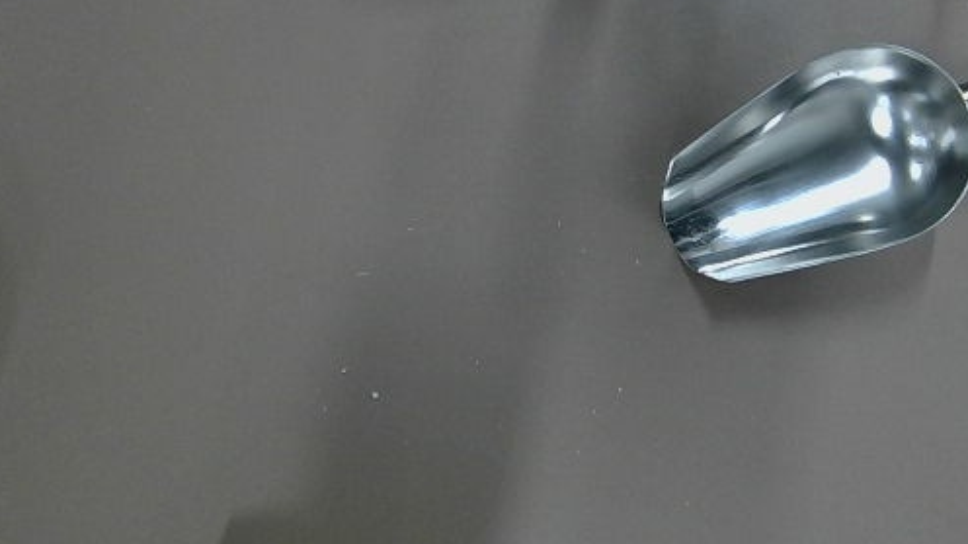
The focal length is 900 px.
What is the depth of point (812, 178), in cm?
43.5
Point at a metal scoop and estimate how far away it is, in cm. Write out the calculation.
Pixel: (846, 162)
Edge pixels: (890, 47), (934, 225)
Size in pixels = sqrt((934 - 890)^2 + (225 - 47)^2) = 183 px
Real size ≈ 8.8 cm
Distance from the camera = focal length * real size / size in pixels = 900 * 8.8 / 183 = 43.3 cm
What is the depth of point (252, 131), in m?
0.47
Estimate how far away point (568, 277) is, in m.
0.45
